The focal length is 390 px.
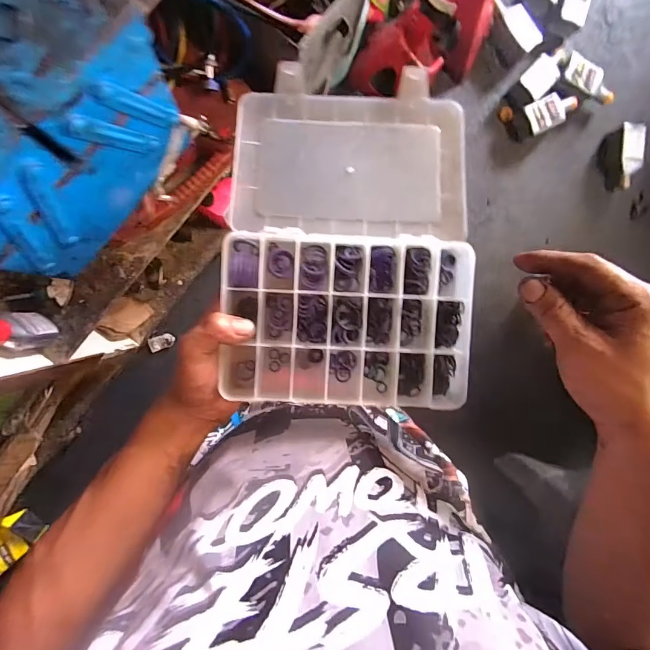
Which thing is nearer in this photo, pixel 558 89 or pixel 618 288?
pixel 618 288

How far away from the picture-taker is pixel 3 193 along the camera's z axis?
201 mm

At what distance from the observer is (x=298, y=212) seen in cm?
33.5

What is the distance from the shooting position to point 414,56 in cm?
107.5

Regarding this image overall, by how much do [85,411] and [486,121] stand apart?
1.63 m

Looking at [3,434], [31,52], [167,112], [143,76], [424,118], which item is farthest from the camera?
[3,434]

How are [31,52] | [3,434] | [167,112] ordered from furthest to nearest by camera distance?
[3,434] > [167,112] > [31,52]

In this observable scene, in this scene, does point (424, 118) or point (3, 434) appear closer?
point (424, 118)

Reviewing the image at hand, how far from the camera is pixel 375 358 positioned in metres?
0.34

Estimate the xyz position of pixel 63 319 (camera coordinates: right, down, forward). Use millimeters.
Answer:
(-510, -15, 770)

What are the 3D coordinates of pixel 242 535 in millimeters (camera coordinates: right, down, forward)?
(-49, 125, 240)

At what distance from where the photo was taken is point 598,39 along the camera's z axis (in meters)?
1.32

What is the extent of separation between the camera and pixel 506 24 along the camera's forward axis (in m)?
1.24

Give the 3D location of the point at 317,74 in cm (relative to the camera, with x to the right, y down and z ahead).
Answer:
(-1.4, -47.6, 72.8)

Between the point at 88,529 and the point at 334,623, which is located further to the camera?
the point at 88,529

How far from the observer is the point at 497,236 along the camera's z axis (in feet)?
4.59

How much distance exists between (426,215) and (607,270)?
0.462 ft

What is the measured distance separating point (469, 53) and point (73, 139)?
1367mm

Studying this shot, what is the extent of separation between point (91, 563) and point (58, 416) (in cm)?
105.3

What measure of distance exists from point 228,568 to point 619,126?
5.616 ft

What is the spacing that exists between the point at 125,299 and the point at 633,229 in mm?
1749

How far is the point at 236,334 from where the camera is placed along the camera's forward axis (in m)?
0.30

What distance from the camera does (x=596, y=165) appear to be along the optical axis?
1360mm
